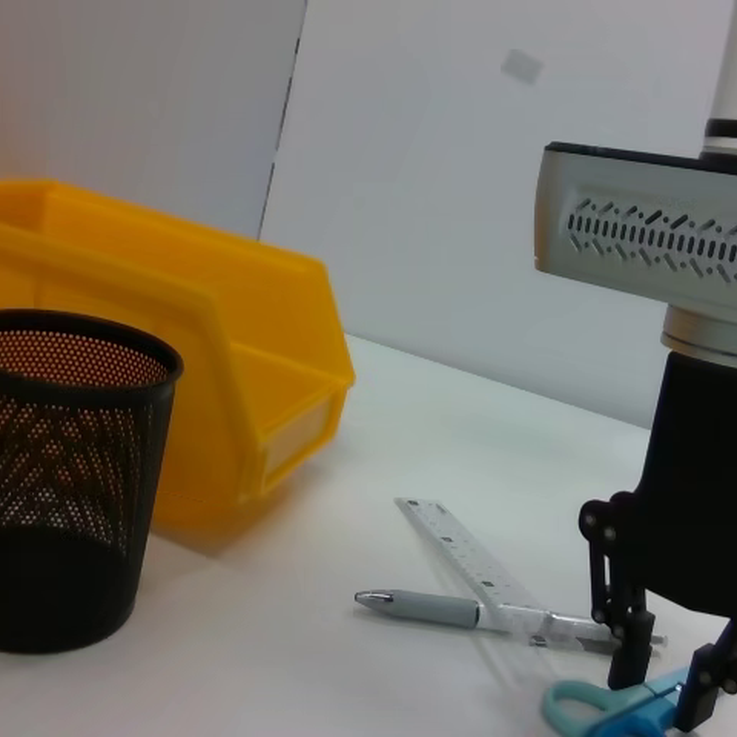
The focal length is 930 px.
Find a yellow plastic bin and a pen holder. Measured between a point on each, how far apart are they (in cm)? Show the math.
Yellow plastic bin: pixel (246, 307), depth ≈ 53.5 cm
Pen holder: pixel (57, 398), depth ≈ 30.4 cm
Offset across the image ≈ 5.9 cm
Depth offset = 53.5 − 30.4 = 23.1 cm
Straight-line distance = √(offset across the image² + depth offset²) = √(5.9² + 23.1²) = 23.8 cm
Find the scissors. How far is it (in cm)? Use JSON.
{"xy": [641, 710], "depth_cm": 37.9}
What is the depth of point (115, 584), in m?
0.352
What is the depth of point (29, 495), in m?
0.323
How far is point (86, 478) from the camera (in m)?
0.326
